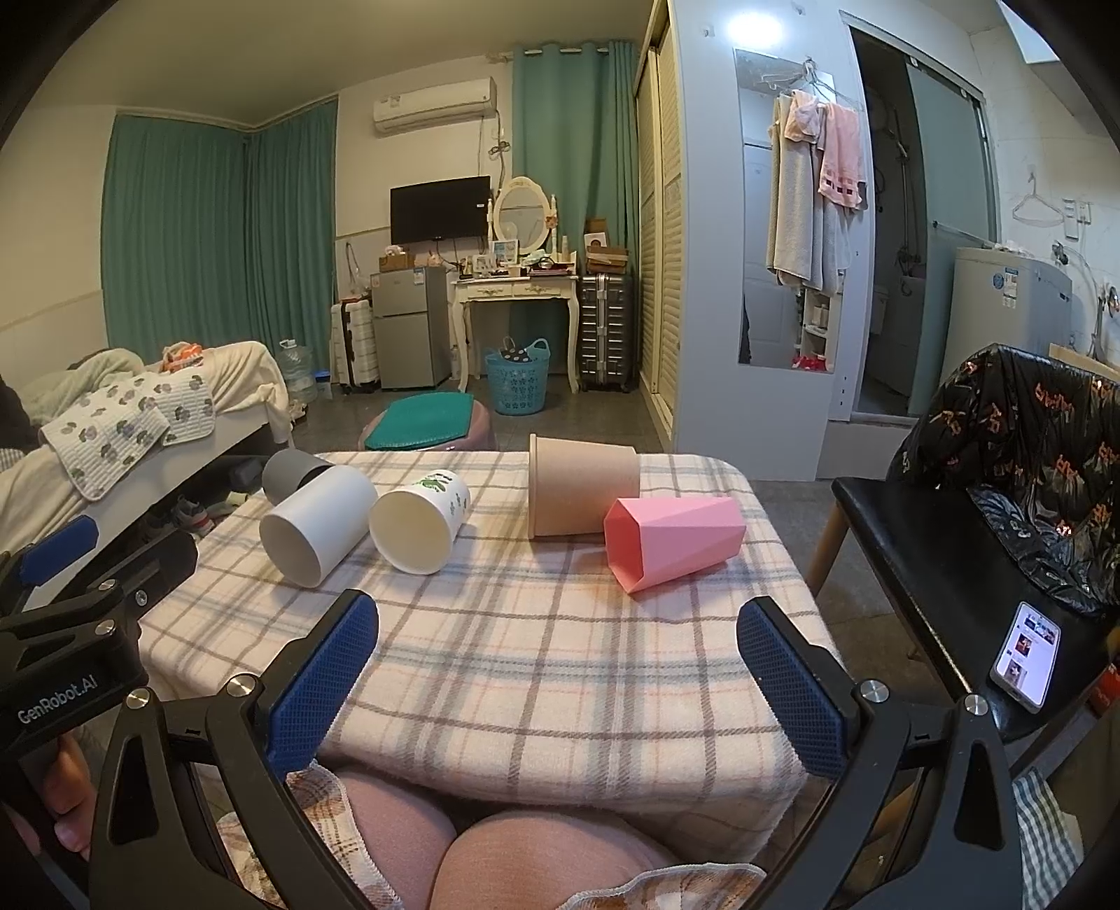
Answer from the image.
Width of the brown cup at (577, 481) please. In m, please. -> 0.086 m.
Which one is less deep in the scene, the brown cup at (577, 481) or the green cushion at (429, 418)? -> The brown cup.
